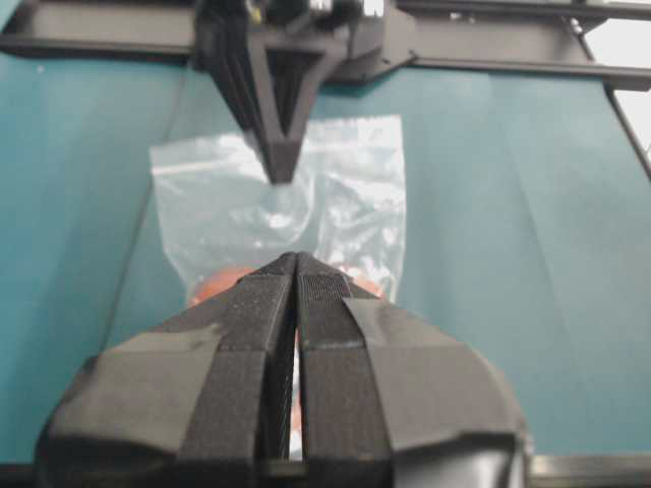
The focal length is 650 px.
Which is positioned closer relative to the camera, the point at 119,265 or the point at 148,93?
the point at 119,265

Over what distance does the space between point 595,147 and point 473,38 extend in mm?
259

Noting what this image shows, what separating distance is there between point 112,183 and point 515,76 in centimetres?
47.6

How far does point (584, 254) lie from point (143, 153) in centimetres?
41.5

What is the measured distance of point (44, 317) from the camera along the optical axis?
0.48 meters

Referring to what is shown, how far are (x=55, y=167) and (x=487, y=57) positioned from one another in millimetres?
522

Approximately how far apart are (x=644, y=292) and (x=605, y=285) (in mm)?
30

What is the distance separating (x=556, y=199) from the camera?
1.953 ft

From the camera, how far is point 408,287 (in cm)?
50.5

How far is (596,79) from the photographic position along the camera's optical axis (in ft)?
2.51

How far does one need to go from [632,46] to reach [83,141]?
0.70m

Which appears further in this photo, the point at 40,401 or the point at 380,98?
the point at 380,98

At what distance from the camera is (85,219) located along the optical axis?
55.9cm

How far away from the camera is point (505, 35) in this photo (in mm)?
850

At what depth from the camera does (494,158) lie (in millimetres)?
639

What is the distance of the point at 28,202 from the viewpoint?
0.57 metres

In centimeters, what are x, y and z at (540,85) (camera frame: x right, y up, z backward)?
(26.3, 17.9, -75.0)

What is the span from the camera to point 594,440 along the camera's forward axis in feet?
1.35

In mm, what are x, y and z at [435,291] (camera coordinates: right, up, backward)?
(95, -40, -504)

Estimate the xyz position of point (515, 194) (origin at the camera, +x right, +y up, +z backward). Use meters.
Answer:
(0.186, 0.042, -0.598)

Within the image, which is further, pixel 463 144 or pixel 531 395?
pixel 463 144
